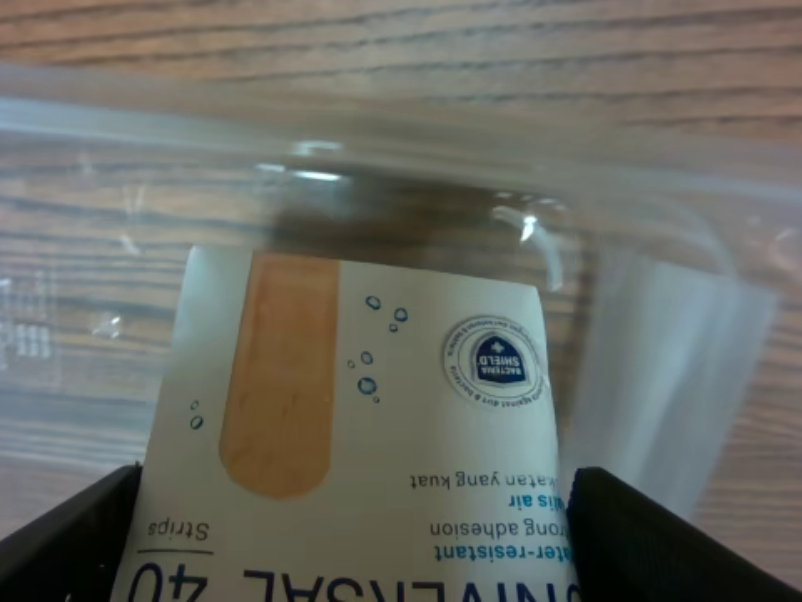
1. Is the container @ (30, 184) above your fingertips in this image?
Yes.
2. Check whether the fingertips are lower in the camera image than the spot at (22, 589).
No.
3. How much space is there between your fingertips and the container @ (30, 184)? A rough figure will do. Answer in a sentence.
The gap from the gripper tips to the container is around 15 centimetres.
